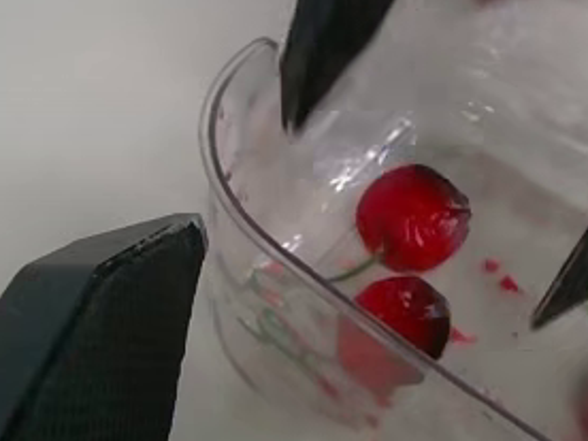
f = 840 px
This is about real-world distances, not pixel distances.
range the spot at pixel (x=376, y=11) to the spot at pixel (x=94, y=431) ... 14 cm.
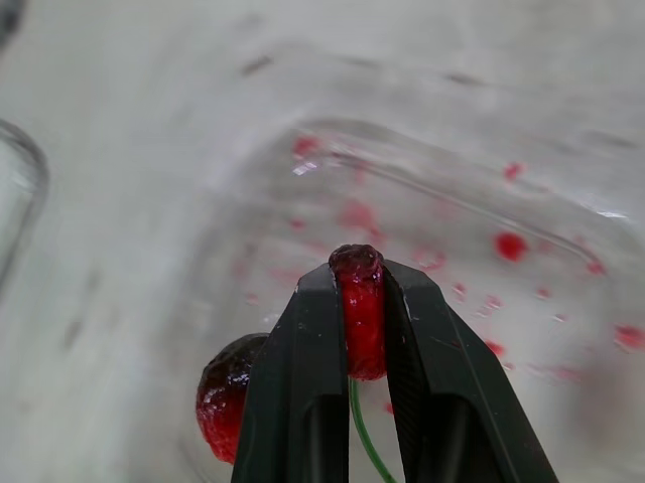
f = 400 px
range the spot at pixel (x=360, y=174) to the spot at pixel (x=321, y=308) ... 6 cm.
